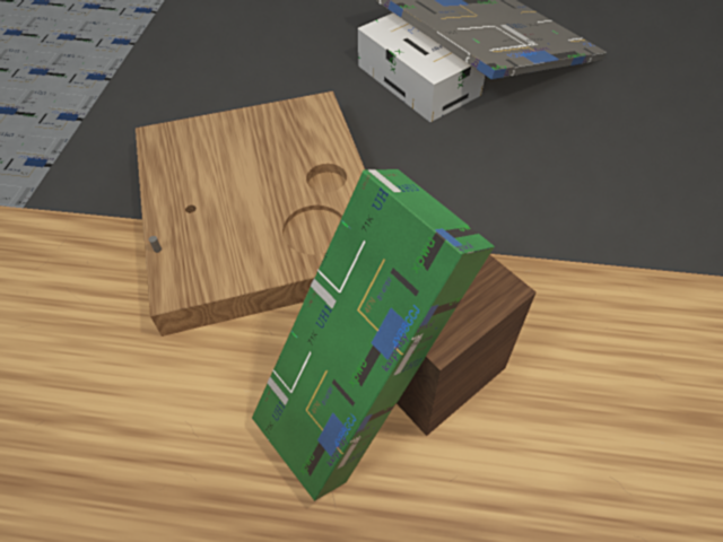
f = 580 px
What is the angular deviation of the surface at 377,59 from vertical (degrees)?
Approximately 0 degrees
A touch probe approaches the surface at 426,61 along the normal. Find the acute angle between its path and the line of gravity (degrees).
Approximately 0 degrees
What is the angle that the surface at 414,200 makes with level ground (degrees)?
Approximately 31 degrees
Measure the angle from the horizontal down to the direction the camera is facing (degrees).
Approximately 54 degrees
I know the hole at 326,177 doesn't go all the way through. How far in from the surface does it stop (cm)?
Approximately 0.9 centimetres
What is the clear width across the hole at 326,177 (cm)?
Approximately 2.8 centimetres
